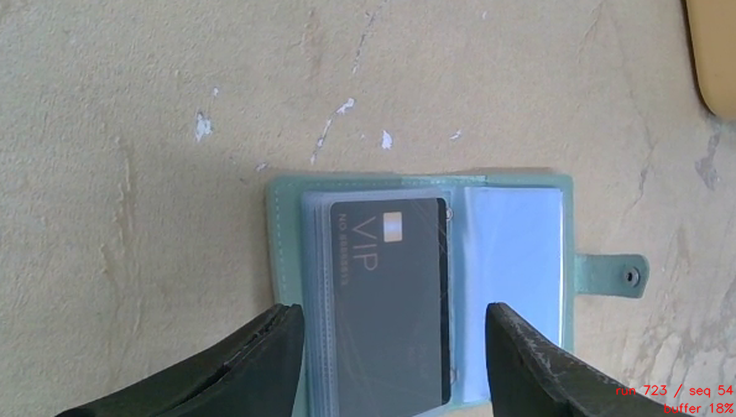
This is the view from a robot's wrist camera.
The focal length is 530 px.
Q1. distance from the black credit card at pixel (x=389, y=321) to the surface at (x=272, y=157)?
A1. 2.9 inches.

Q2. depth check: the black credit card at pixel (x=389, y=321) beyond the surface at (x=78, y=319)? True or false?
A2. True.

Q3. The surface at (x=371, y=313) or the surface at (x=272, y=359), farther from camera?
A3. The surface at (x=371, y=313).

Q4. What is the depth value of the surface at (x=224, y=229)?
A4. 7.2 inches.

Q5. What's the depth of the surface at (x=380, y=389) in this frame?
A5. 7.8 inches.

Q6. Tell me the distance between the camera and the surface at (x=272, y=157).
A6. 7.5 inches.

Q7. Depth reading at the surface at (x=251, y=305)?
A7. 7.4 inches.

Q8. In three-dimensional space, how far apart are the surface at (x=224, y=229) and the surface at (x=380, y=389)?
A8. 3.2 inches.

